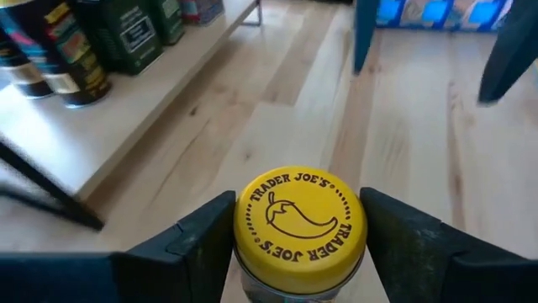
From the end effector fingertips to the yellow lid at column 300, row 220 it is 0.9 in.
